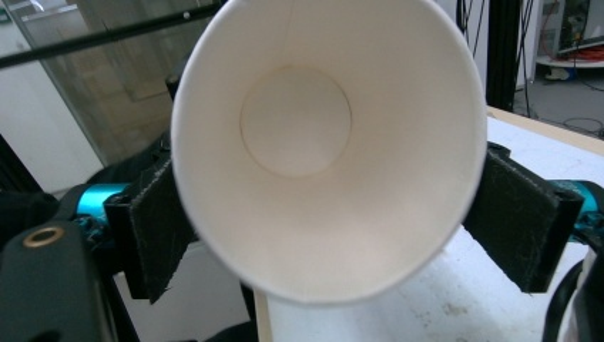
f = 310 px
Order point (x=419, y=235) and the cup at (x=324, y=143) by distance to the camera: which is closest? Comparing point (x=419, y=235) and the cup at (x=324, y=143), the smaller distance from the camera belongs to point (x=419, y=235).
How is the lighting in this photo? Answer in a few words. Bright, with soft indoor light
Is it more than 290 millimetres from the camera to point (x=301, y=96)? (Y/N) N
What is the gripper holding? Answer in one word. Cup
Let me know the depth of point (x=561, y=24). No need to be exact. Point (x=561, y=24) appears at a camera distance of 2578 millimetres.
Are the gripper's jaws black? Yes, the gripper's jaws are black.
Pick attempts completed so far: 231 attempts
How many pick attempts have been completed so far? So far, 231 attempts have been completed.
